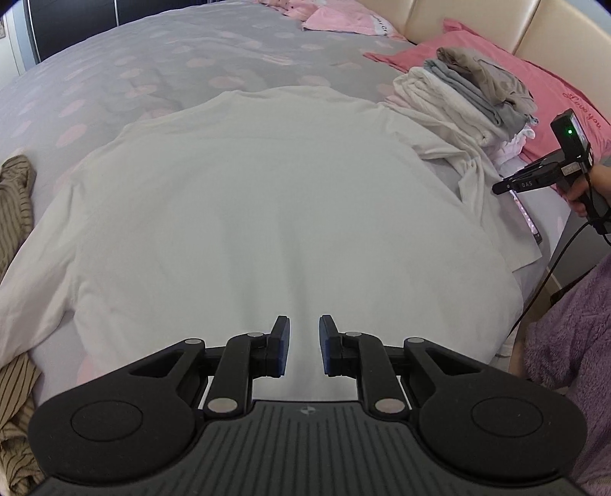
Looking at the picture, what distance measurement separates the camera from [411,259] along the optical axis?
0.32m

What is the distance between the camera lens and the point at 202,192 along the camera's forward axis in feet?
1.08

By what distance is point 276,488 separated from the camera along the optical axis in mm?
38

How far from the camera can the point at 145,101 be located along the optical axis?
1.403ft

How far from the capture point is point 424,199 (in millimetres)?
383

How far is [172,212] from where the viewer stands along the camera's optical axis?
308 millimetres

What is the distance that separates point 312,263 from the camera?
30.2 cm

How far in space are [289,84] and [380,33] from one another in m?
0.71

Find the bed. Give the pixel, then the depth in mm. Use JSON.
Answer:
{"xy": [160, 64], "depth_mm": 524}

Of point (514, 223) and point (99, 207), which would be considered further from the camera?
point (514, 223)

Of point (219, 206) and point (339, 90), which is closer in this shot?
point (219, 206)

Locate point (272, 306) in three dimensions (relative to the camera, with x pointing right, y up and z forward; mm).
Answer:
(-33, -49, 270)

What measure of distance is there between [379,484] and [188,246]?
292 mm

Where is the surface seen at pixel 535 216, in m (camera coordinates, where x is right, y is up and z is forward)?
(0.453, 0.076, 0.430)

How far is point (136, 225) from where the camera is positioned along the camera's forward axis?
0.29 meters

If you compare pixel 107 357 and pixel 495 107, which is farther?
pixel 495 107

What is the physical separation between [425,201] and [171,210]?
33.7 centimetres

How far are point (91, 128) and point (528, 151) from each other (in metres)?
0.98
